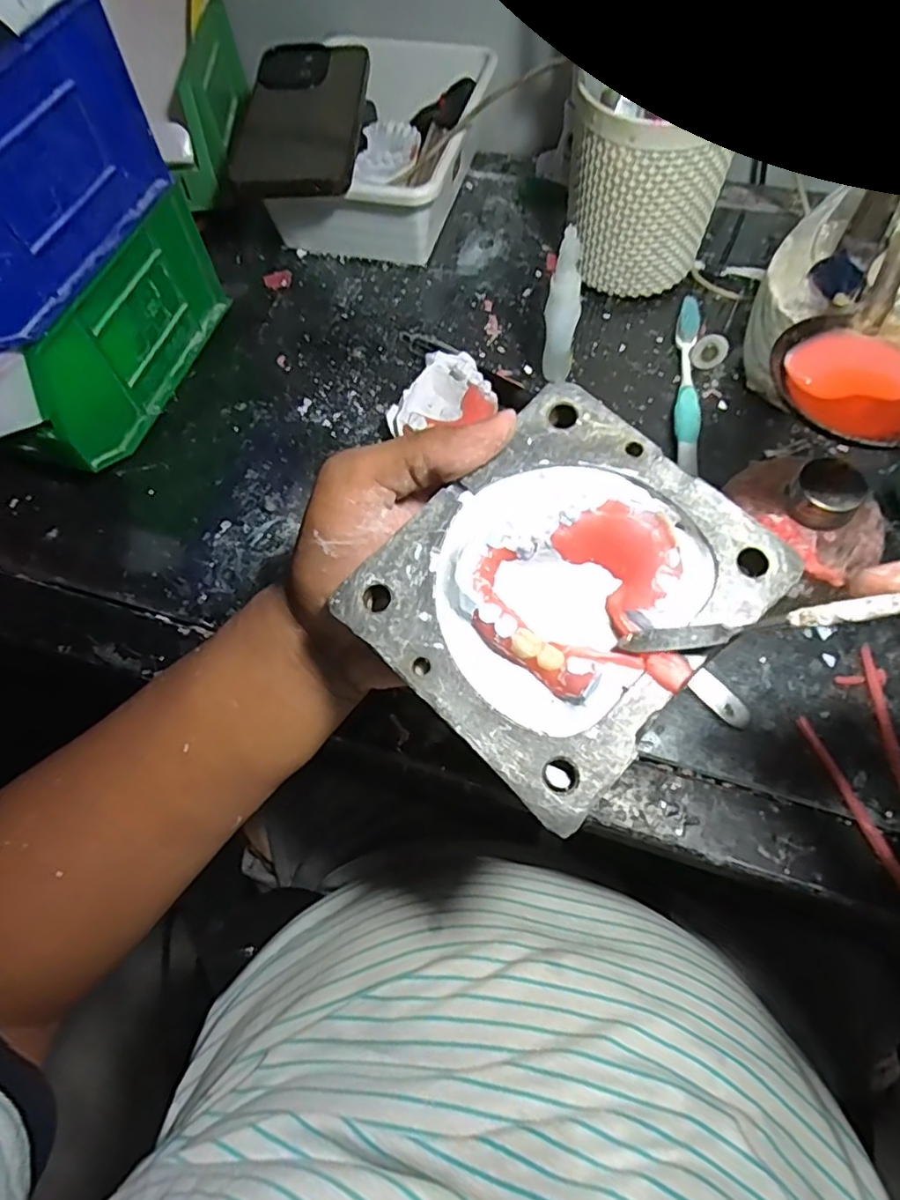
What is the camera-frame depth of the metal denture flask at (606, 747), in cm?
21.6
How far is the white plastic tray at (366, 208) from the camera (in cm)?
44.8
